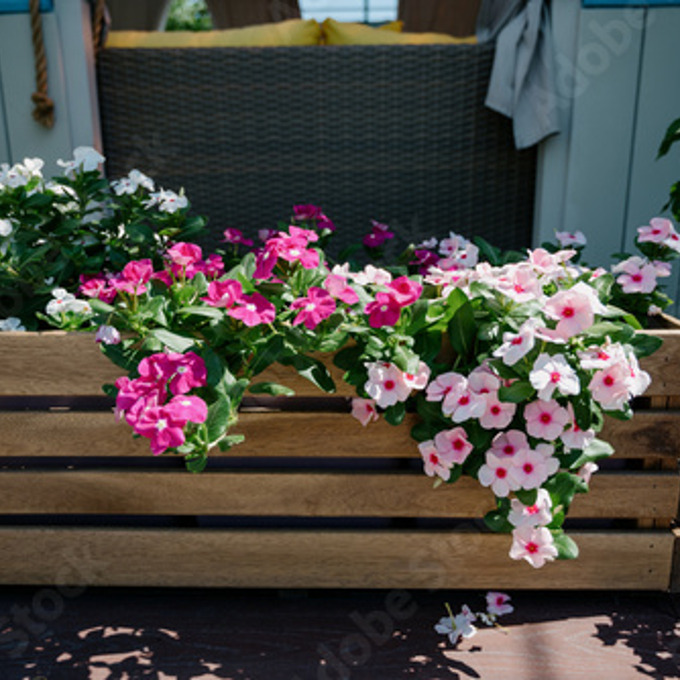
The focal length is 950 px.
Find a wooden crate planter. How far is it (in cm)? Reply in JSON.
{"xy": [247, 491], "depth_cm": 97.8}
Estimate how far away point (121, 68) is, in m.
1.452
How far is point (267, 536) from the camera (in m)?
0.990
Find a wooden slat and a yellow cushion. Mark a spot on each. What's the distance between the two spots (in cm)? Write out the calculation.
Wooden slat: at (92, 369), depth ≈ 94.5 cm
Yellow cushion: at (224, 37), depth ≈ 149.0 cm
Gap in the image plane ≈ 51.0 cm
Depth gap = 149.0 - 94.5 = 54.5 cm
Straight-line distance = √(gap in the image plane² + depth gap²) = √(51.0² + 54.5²) = 74.6 cm
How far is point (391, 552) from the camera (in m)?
0.989
